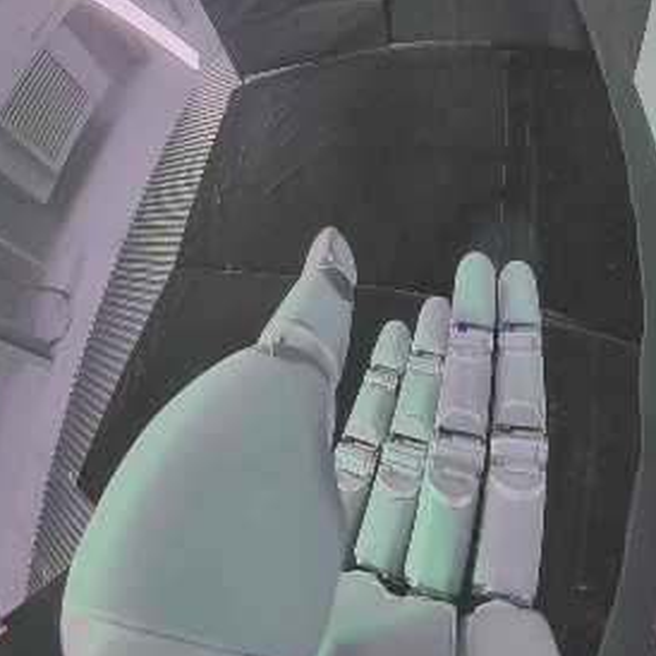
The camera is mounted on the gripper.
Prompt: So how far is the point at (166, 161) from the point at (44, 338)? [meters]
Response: My estimate is 0.980 meters.

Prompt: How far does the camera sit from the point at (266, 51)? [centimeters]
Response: Depth: 120.1 centimeters.

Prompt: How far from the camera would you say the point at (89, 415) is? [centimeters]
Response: Maybe 106.0 centimeters.

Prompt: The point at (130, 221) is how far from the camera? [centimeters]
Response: It's about 140.8 centimeters away.

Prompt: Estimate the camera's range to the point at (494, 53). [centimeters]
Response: It's about 91.1 centimeters away.

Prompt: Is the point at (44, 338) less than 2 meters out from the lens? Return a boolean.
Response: true

